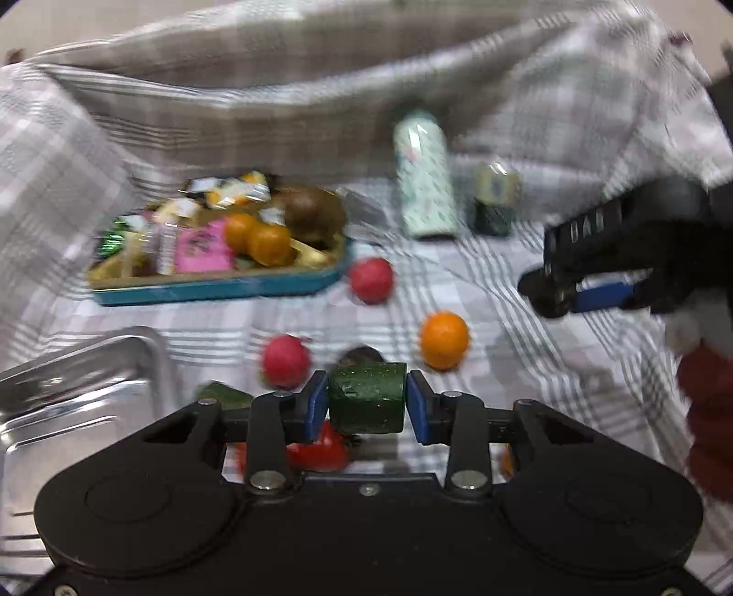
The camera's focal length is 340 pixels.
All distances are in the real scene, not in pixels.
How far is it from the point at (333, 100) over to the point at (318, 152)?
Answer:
9.9 centimeters
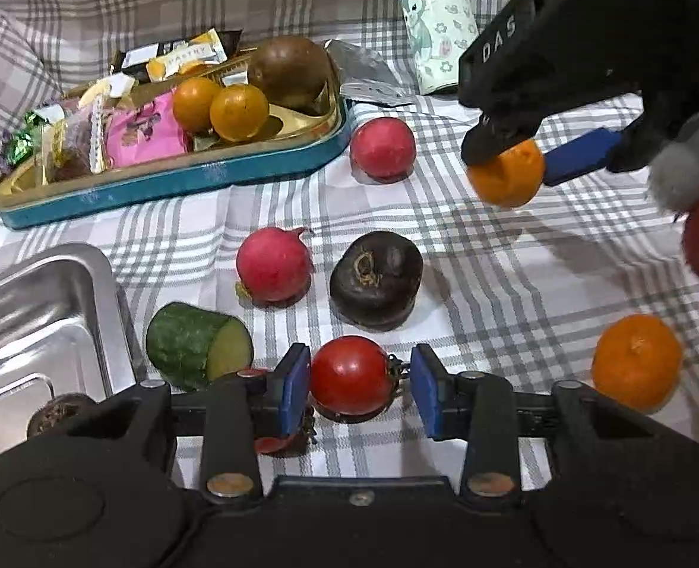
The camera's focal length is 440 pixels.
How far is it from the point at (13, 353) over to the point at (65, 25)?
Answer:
37.4 centimeters
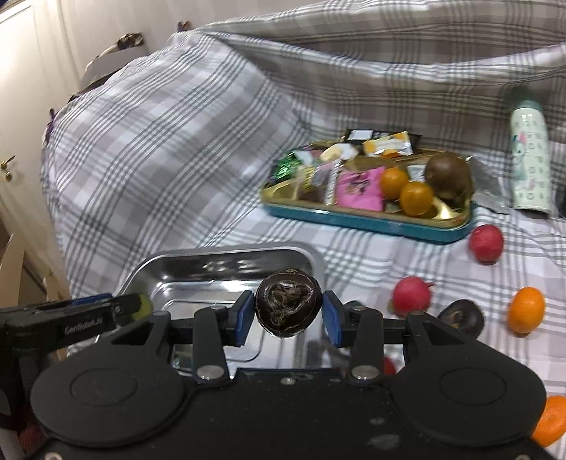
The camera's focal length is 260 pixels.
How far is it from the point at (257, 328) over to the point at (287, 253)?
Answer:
8.3 centimeters
